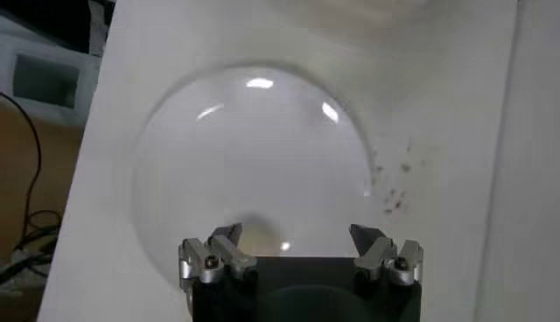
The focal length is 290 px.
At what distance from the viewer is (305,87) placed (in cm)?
38.4

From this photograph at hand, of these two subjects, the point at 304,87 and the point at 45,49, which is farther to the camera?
the point at 45,49

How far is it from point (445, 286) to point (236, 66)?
1.466ft

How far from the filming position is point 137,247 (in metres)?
0.37

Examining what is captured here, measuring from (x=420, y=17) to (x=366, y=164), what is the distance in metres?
0.25

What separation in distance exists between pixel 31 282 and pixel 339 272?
1.24 m

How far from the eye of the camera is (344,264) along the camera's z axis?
0.16 meters

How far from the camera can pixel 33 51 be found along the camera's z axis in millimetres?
814

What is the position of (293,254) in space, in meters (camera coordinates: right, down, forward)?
(0.014, 0.128, 0.399)

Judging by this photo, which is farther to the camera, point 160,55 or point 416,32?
point 416,32

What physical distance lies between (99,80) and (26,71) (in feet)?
2.24

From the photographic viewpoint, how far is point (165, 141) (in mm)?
368

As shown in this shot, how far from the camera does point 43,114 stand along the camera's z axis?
0.85 metres

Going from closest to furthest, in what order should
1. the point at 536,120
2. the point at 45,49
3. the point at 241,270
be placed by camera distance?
the point at 241,270
the point at 536,120
the point at 45,49

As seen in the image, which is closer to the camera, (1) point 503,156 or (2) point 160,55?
(2) point 160,55

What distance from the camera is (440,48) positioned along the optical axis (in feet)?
1.45

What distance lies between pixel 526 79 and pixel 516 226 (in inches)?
8.72

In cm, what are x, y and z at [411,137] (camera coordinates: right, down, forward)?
(19.3, -3.7, 43.0)

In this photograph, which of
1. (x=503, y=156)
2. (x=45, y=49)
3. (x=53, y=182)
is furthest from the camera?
(x=53, y=182)

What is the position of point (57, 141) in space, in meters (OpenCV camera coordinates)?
(-0.780, -0.072, 0.980)

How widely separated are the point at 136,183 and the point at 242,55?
22.3 centimetres

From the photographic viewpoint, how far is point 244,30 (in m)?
0.41

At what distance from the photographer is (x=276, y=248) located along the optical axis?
39.5 cm
